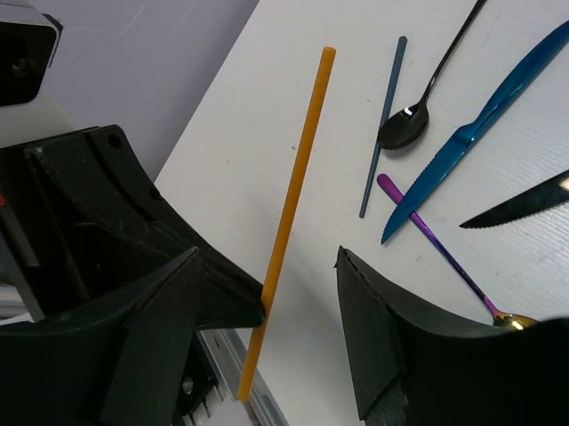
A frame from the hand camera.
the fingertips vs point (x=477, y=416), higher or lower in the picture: Higher
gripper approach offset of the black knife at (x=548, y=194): 83 millimeters
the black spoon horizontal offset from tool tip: Right: 113 millimeters
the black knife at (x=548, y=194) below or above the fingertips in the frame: Above
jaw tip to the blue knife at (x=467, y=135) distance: 220 millimeters
